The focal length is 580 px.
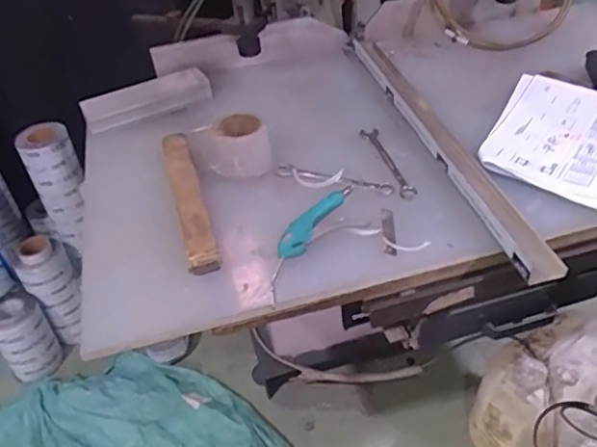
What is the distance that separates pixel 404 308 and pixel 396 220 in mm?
148

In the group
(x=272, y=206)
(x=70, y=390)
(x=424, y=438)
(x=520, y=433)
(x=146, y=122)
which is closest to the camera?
(x=272, y=206)

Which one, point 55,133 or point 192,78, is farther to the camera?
point 55,133

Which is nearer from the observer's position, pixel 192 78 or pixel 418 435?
pixel 192 78

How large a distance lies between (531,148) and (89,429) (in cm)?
146.3

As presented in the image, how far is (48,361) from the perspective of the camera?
1.867 metres

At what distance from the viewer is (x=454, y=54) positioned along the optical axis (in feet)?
4.361

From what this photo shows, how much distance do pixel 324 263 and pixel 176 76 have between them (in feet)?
2.038

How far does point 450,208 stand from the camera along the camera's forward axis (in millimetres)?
867

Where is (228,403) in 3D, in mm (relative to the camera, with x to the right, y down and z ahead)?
(-203, 523, 1688)

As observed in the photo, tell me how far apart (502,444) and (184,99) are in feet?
3.591

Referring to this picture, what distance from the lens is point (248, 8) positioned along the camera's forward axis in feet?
3.836

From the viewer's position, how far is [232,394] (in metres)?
1.760

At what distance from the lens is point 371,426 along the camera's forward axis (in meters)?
1.662

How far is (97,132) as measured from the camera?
1.152 m

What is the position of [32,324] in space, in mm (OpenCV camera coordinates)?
(-830, 314, 1805)

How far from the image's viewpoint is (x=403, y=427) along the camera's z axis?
1.654m

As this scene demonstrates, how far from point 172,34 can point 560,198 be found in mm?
871

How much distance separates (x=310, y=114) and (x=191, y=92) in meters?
0.263

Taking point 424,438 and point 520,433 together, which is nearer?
point 520,433

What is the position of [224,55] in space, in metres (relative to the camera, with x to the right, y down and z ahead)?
(-0.156, -0.356, 1.226)

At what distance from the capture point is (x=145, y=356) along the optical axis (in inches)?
72.72

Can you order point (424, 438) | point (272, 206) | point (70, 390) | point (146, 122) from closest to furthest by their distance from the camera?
point (272, 206) → point (146, 122) → point (424, 438) → point (70, 390)
